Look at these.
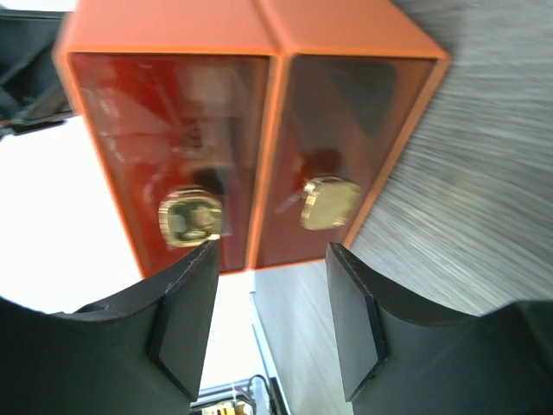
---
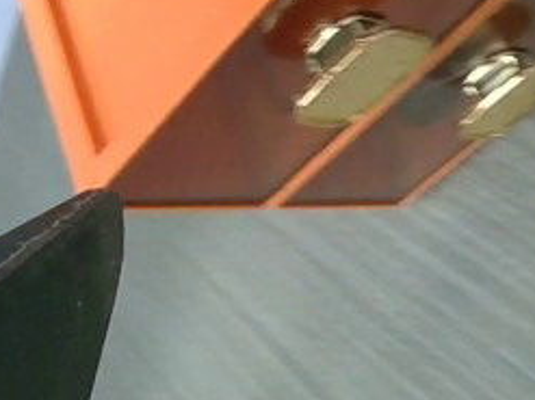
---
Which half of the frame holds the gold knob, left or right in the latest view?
right
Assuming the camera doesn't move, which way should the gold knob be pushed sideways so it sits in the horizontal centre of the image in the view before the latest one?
right
